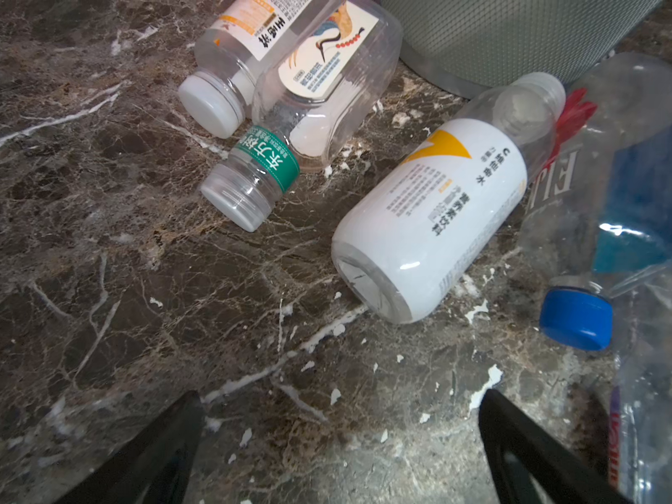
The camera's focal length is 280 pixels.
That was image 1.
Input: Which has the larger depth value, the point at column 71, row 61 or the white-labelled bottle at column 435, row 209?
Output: point at column 71, row 61
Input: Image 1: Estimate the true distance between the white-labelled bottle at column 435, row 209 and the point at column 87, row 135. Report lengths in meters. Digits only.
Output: 0.260
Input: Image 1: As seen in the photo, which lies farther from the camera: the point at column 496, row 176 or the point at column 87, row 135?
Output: point at column 87, row 135
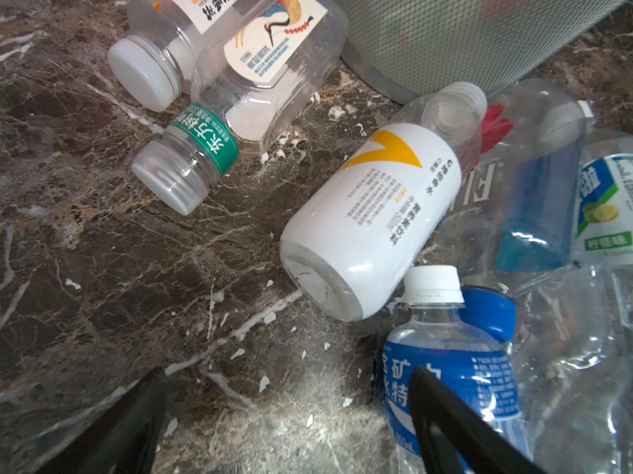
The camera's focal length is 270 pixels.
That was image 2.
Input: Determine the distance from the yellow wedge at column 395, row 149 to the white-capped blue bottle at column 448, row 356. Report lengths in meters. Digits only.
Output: 0.103
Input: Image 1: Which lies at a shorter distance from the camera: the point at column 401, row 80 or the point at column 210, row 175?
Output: point at column 210, row 175
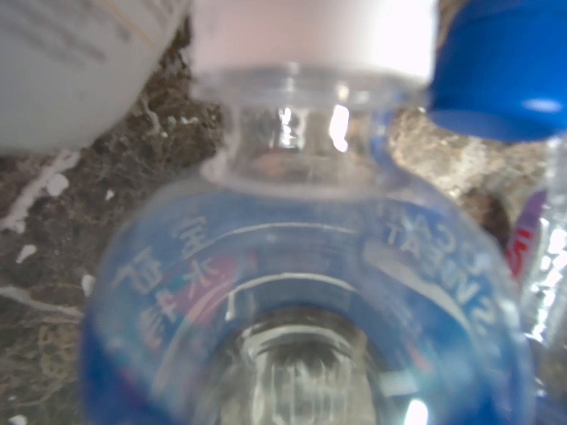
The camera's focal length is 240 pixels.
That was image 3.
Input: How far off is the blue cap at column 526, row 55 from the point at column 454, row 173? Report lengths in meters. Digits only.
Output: 0.056
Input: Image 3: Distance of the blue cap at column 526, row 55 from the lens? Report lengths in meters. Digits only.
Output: 0.039
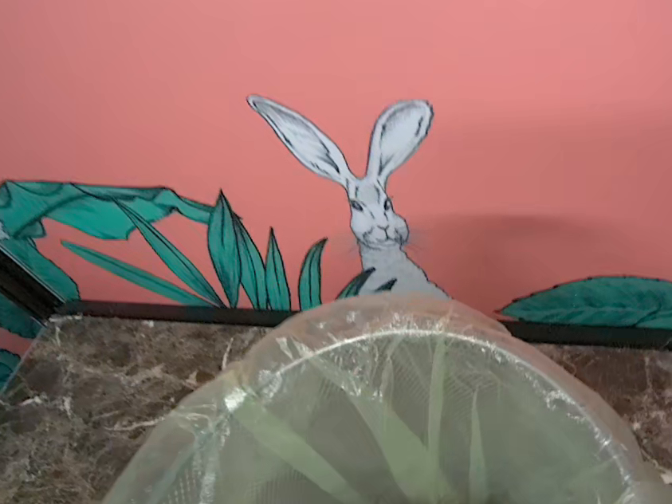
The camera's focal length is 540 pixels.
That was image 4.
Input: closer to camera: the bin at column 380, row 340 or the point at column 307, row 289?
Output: bin at column 380, row 340
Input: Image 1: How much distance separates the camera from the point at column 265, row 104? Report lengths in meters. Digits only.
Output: 0.168
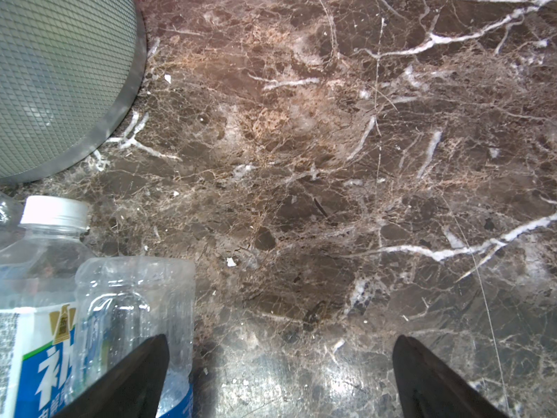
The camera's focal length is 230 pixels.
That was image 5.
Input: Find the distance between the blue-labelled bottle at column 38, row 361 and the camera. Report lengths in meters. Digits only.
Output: 0.116
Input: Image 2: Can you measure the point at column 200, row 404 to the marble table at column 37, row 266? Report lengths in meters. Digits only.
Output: 0.122
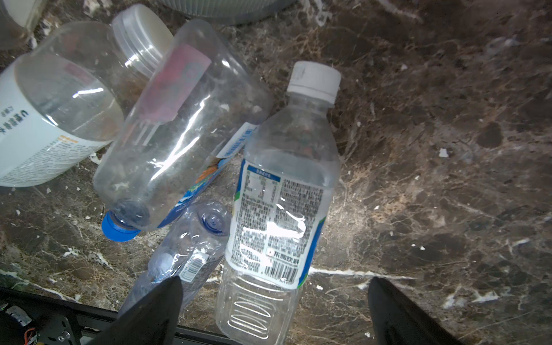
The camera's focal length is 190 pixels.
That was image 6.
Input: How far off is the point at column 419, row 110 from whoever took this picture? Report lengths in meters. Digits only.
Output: 0.144
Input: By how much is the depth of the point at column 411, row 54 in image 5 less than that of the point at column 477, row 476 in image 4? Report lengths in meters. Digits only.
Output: 0.199
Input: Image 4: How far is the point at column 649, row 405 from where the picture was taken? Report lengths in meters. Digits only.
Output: 0.495
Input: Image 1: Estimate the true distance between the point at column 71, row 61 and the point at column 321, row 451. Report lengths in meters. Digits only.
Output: 0.342
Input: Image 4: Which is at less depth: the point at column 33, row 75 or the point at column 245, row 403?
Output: point at column 245, row 403
